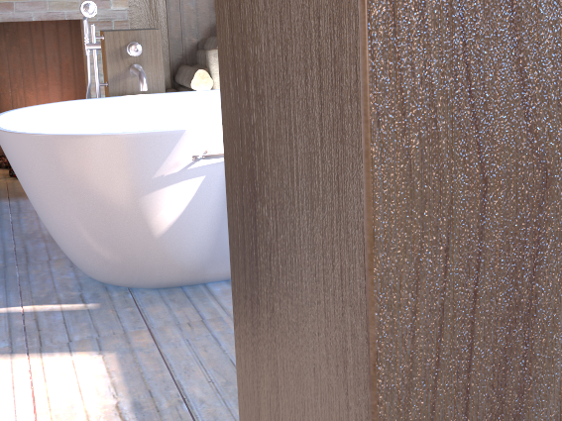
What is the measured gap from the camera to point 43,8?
17.3 feet

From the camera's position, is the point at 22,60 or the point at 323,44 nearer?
the point at 323,44

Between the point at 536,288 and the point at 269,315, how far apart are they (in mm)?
185

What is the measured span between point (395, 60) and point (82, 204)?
297cm

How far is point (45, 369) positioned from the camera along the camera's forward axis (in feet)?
9.14

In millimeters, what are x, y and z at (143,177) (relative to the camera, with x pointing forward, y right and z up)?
(3149, -483, 117)

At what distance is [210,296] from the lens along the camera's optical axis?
335cm

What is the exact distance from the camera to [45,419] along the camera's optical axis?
2.47 m

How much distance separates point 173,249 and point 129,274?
8.2 inches

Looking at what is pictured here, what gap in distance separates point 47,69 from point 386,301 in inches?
262

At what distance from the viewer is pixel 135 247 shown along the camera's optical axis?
10.8ft

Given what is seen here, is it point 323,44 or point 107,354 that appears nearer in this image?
point 323,44

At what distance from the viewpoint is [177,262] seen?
3350 mm

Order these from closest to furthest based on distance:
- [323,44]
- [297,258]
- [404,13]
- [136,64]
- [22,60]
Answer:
[404,13]
[323,44]
[297,258]
[136,64]
[22,60]

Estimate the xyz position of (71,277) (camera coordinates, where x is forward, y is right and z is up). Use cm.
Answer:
(366, -84, -27)

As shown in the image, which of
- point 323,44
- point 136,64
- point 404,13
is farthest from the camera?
point 136,64

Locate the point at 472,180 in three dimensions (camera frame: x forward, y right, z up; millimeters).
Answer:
(366, 81, 12)

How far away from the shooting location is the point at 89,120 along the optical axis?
4.09 m

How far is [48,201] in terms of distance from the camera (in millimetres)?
3291

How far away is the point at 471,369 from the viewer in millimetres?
387

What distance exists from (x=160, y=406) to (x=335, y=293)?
218cm

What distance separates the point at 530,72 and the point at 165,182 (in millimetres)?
2858

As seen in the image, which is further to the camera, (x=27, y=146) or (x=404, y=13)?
(x=27, y=146)
